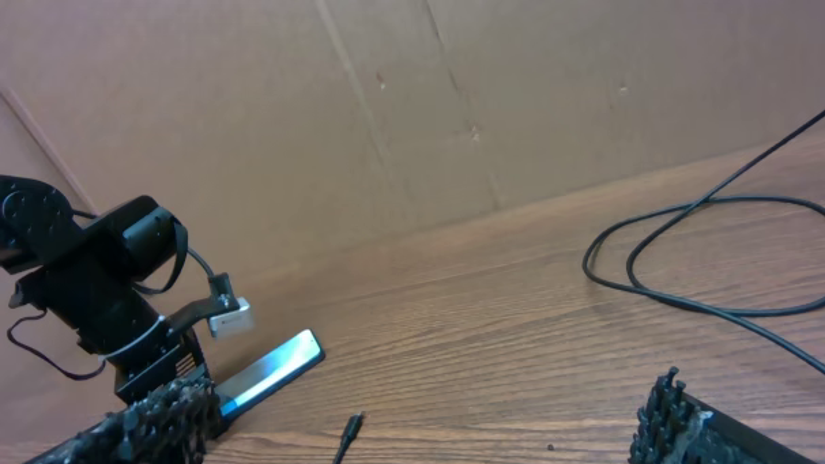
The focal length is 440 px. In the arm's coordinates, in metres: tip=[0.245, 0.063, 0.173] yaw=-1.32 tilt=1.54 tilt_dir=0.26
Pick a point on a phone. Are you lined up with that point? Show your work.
Phone: at (297, 354)
Spot straight below the gripper: below the image
Gap right in the image ≈ -0.240 m
Gap up in the image ≈ 0.321 m
Image right, in the arm's axes = (cos(yaw), sin(yaw)) = (cos(-1.32), sin(-1.32)) = (0.248, -0.969)
Image up, in the arm's axes = (-sin(yaw), cos(yaw)) = (0.969, 0.248)
Move = gap right × image right + gap up × image up = -0.240 × (0.248, -0.969) + 0.321 × (0.969, 0.248) = (0.252, 0.312) m
Goal = tip + move = (0.245, 0.063) + (0.252, 0.312) = (0.497, 0.375) m
Length of the move = √(0.252² + 0.312²) = 0.401 m
Lined up (within 0.02 m)? 0.401 ≥ 0.02, so no
